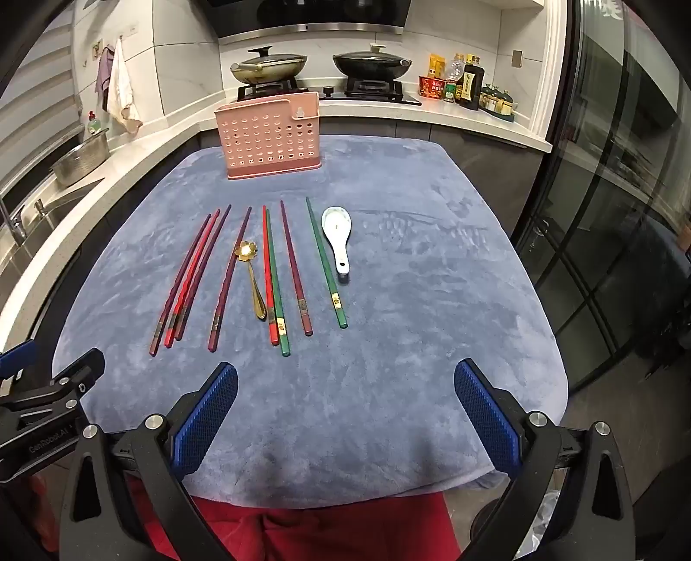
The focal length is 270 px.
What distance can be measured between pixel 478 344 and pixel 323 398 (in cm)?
15.9

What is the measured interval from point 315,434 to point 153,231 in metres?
0.411

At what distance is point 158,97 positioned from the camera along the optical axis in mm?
575

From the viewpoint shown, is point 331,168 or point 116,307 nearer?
point 116,307

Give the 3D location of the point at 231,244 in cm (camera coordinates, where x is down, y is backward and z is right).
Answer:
(-6.1, -33.3, -15.5)

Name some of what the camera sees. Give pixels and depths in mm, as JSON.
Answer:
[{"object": "pink holder", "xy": [268, 138], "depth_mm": 407}]

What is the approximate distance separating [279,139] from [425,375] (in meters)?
0.437

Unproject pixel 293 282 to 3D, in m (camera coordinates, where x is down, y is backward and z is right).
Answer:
(-0.009, -0.293, -0.060)

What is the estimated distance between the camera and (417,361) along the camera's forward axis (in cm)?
23.2

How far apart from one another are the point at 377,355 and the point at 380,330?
0.089 feet

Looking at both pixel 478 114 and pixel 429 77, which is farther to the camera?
pixel 429 77

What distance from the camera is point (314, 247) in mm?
328

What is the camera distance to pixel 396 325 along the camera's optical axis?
257mm

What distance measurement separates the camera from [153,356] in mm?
225

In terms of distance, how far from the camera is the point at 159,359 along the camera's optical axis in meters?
0.225

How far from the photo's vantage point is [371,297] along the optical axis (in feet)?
0.916

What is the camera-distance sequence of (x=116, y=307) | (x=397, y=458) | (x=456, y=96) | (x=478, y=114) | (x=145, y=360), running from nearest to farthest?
(x=397, y=458)
(x=145, y=360)
(x=116, y=307)
(x=478, y=114)
(x=456, y=96)

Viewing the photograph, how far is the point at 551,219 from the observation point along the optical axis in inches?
35.40
